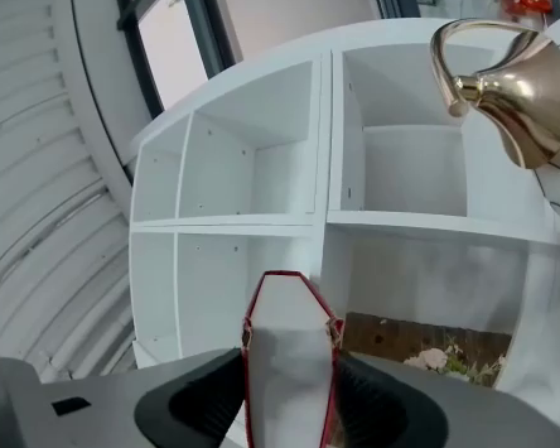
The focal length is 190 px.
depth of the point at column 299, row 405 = 7.4 cm
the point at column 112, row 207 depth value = 130.0 cm
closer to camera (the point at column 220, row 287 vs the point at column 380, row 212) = The point at column 380, row 212
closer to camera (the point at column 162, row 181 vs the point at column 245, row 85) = The point at column 245, row 85
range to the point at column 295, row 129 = 50.1 cm
